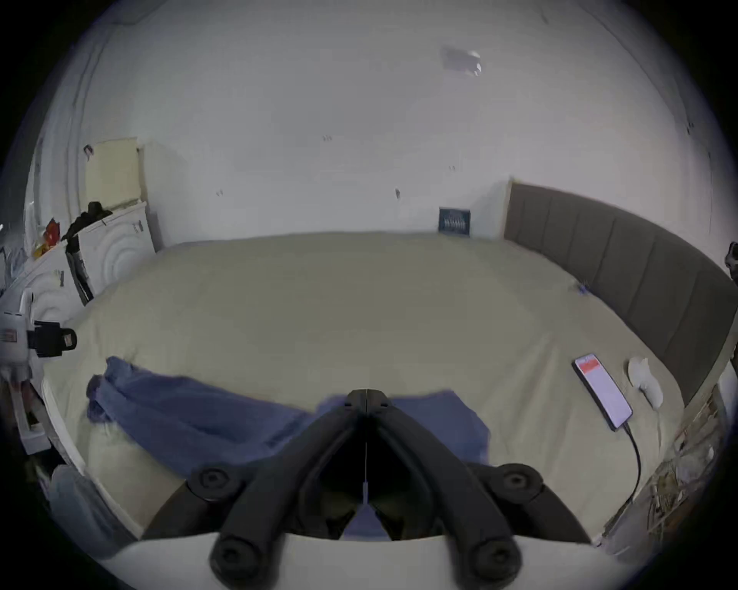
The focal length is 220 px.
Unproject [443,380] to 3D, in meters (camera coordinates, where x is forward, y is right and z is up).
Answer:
(0.282, 0.105, -0.121)

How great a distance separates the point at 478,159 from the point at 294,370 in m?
1.185

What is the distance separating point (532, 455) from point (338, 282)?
508 millimetres

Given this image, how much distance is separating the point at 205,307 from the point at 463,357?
0.553 m

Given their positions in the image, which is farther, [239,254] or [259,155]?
[259,155]

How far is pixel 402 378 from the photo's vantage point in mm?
289

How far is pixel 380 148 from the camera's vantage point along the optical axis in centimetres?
87.2

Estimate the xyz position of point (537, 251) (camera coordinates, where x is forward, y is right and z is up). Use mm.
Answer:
(703, 684, 179)

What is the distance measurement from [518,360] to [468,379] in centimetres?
10.5

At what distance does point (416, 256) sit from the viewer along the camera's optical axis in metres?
0.695

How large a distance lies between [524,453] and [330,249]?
0.775m

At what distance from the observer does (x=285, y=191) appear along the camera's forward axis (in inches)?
38.02

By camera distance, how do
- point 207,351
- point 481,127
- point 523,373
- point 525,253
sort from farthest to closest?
point 481,127
point 525,253
point 207,351
point 523,373

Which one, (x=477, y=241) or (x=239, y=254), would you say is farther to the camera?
(x=477, y=241)

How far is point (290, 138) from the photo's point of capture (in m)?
0.833

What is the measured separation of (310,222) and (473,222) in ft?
2.801

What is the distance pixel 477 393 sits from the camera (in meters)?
0.259

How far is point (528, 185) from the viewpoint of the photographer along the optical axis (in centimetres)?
72.9

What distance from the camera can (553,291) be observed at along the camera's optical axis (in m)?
0.457

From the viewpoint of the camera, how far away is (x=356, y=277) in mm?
555

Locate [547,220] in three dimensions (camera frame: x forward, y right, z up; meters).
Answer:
(0.635, 0.696, 0.294)

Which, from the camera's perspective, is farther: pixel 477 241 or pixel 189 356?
pixel 477 241

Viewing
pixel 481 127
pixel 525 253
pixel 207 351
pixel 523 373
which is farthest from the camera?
pixel 481 127
